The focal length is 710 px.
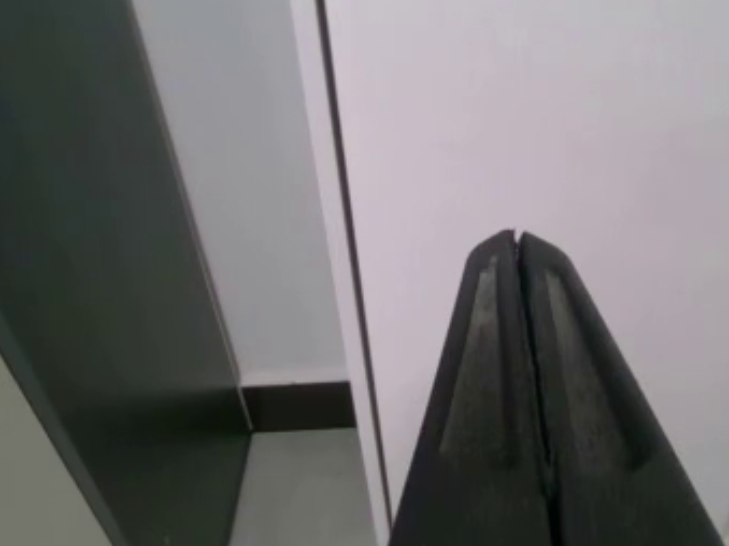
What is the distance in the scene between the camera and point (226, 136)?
61.8 centimetres

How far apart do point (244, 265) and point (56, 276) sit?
26.4 centimetres

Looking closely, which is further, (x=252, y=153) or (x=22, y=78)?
(x=252, y=153)

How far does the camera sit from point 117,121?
0.529 m

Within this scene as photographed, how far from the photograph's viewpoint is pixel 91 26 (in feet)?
1.617

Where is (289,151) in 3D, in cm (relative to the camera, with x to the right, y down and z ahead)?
(-6.2, -10.2, 62.2)

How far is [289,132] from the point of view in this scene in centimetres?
61.1

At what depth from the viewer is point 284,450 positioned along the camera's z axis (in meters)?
0.819

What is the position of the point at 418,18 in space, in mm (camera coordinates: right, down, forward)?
(21, -98, 279)

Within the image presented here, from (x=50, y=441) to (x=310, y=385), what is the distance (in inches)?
14.70

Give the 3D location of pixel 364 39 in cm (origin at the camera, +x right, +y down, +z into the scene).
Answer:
(0.0, -9.1, 28.5)

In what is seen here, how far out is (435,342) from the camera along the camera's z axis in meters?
0.384

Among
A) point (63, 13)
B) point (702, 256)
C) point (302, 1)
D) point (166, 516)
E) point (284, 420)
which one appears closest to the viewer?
point (302, 1)

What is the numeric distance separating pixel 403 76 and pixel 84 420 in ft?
1.010

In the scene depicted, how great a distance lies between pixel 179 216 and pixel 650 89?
441mm

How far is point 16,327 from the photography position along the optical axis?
0.401 metres

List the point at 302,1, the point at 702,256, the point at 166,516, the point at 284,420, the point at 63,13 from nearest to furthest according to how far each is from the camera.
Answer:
the point at 302,1 < the point at 702,256 < the point at 63,13 < the point at 166,516 < the point at 284,420

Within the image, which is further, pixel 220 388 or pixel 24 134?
pixel 220 388

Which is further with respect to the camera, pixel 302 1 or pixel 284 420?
pixel 284 420

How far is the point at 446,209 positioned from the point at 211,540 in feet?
1.613

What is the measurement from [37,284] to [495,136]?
270 mm

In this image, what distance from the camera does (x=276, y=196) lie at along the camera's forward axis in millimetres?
651

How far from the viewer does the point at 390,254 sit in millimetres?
350
